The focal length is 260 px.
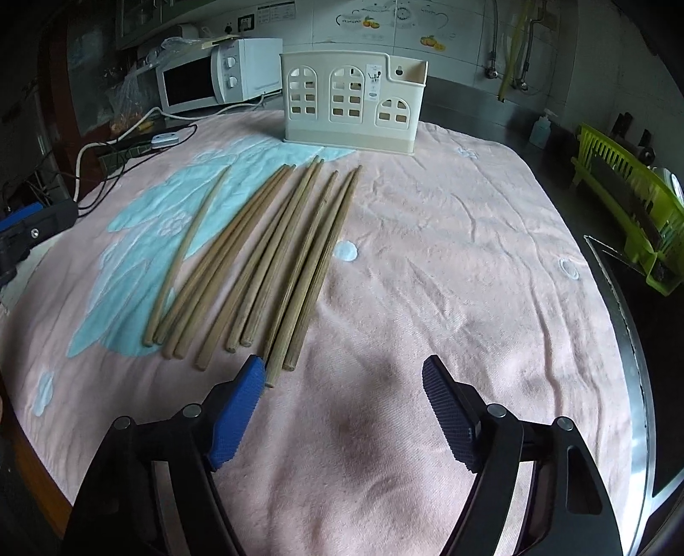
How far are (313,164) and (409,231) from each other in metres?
0.15

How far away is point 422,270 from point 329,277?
0.07 metres

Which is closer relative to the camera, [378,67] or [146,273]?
[146,273]

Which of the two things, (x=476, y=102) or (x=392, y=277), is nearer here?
(x=392, y=277)

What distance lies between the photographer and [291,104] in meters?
0.30

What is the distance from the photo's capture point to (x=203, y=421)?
0.215 ft

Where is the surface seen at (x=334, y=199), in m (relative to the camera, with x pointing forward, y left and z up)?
(0.235, 0.006, 0.085)

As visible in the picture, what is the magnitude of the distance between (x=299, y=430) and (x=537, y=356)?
0.16 m

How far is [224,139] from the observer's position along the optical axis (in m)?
0.37

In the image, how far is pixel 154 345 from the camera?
0.14 metres

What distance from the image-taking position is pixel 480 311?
161 millimetres

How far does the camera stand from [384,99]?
0.875ft

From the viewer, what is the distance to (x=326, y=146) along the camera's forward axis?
33.0 cm

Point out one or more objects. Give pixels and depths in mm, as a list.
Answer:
- cream holder (352, 102): 277 mm
- chopsticks (273, 256): 185 mm
- pink towel (449, 265): 186 mm

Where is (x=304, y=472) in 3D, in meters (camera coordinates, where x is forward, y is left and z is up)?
(0.101, 0.017, -0.084)

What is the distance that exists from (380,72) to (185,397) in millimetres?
372

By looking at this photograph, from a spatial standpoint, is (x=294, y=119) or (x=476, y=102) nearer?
(x=294, y=119)

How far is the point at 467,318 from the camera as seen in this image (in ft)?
0.52
